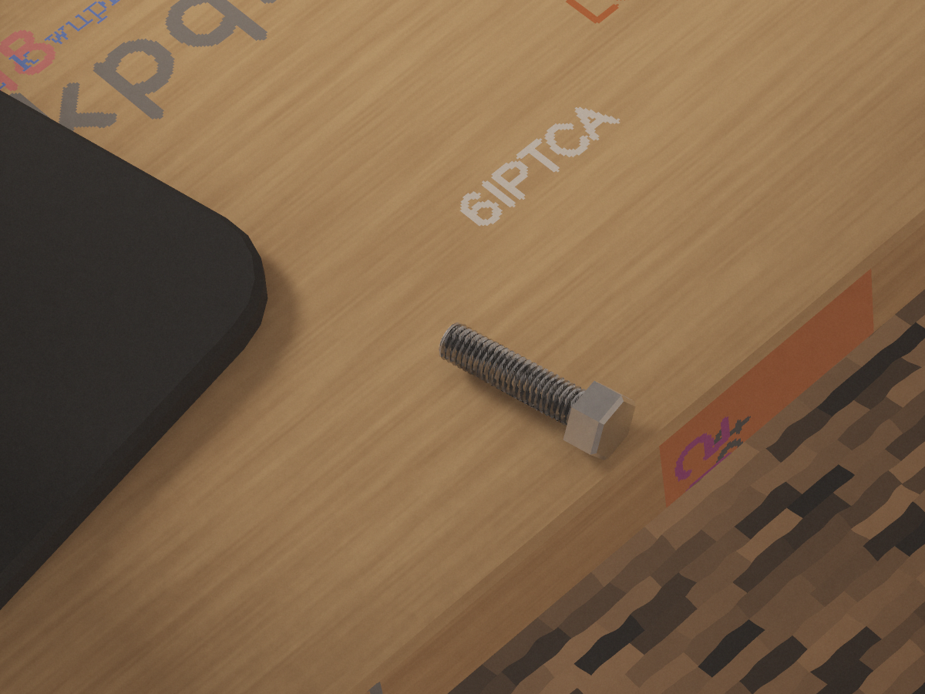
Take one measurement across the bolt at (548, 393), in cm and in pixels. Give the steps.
Physical size ≈ 5.1 cm
Endpoints: (442, 337), (626, 435)
Size in pixels = sqrt((626 - 442)^2 + (435 - 337)^2) = 208 px
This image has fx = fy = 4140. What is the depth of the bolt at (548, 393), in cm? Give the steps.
Distance from the camera = focal length * physical size / size in pixels = 4140 * 5.1 / 208 = 101.5 cm
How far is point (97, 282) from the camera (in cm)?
100.5
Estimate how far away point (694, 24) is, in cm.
104.7
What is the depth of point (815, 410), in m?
2.094
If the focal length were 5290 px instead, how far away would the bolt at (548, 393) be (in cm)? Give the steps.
Distance from the camera = focal length * physical size / size in pixels = 5290 * 5.1 / 208 = 129.7 cm
